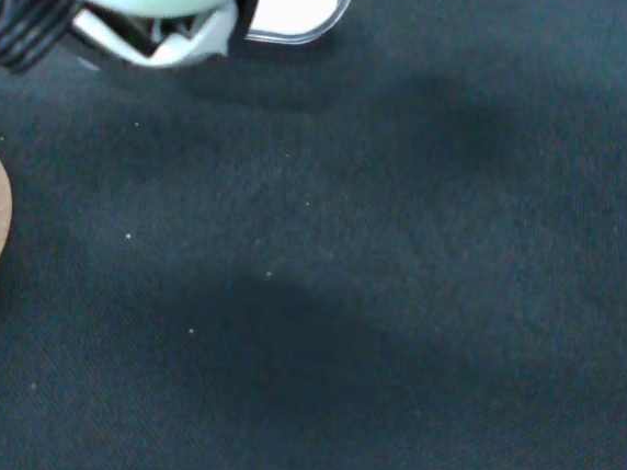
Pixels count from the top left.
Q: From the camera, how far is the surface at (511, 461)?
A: around 11.0 cm
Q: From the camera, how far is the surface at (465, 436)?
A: around 11.3 cm
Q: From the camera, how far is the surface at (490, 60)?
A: around 17.2 cm
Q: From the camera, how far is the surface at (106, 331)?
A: around 13.0 cm
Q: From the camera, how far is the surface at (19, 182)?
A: around 15.5 cm
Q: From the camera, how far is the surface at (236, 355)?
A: around 12.5 cm
